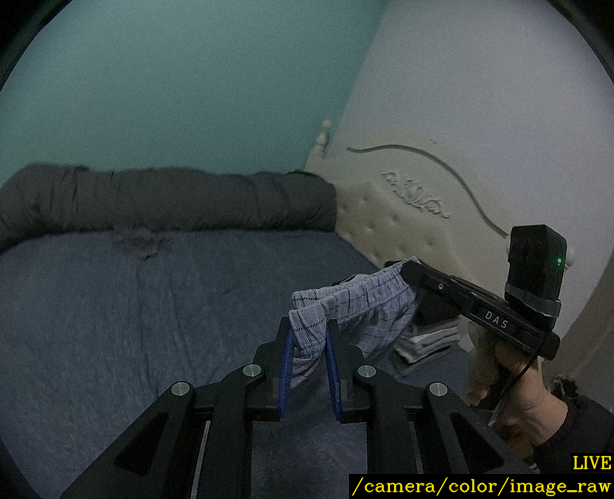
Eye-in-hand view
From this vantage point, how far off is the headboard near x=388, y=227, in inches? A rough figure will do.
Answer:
40 inches.
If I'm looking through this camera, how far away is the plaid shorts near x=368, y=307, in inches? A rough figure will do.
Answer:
6 inches.
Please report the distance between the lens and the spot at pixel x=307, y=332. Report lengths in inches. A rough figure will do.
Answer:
5 inches.
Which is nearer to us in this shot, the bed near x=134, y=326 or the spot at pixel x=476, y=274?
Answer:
The bed near x=134, y=326.
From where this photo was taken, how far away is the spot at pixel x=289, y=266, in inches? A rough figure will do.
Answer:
36 inches.
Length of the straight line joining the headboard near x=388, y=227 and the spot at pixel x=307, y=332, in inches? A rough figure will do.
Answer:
38 inches.
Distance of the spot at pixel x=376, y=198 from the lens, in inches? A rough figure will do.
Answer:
41 inches.
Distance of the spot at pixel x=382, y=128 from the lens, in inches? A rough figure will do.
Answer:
43 inches.
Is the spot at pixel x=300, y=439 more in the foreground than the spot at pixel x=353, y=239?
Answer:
Yes.
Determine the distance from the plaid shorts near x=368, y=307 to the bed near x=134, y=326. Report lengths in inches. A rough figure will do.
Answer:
22 inches.
